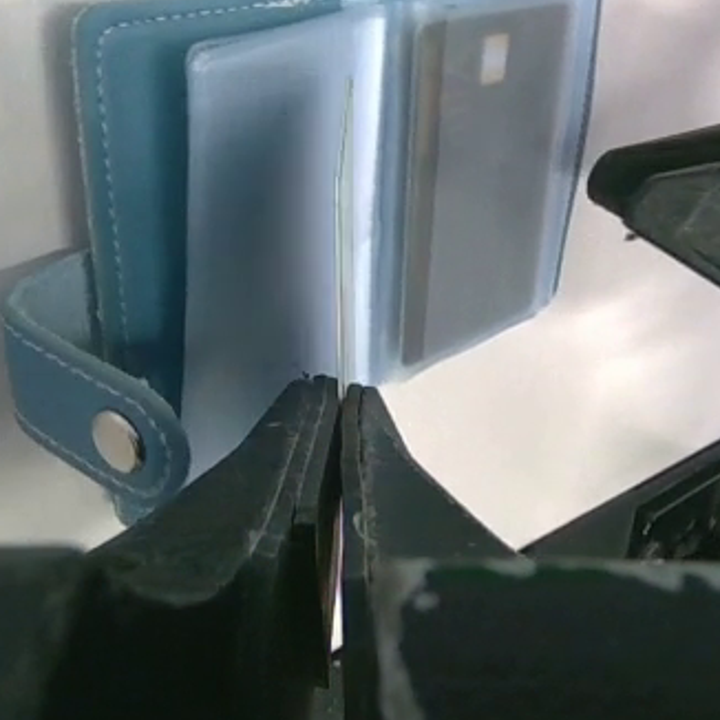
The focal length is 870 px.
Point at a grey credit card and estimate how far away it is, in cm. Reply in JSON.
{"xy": [486, 91], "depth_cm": 20.3}
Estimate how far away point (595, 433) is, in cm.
35.2
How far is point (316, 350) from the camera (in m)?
0.187
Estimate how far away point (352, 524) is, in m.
0.085
